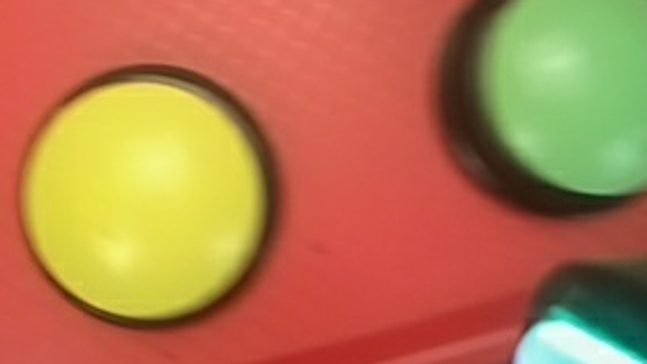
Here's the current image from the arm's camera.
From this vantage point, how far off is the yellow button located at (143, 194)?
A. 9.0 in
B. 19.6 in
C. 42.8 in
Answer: A
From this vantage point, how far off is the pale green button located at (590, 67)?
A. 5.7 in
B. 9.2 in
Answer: B
